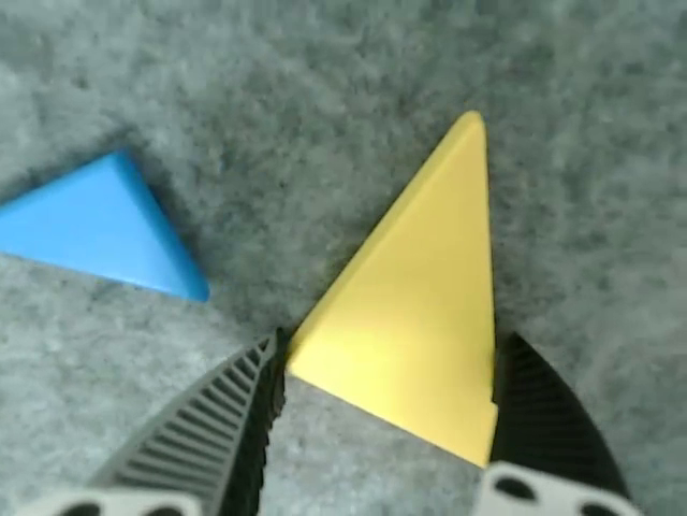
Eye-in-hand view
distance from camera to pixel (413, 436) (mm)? 131
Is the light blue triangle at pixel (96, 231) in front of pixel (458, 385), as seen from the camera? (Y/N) Y
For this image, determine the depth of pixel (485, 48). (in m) 0.086
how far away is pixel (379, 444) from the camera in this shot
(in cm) 13.1
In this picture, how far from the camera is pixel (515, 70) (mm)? 88
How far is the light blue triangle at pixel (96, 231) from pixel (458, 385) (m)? 0.085
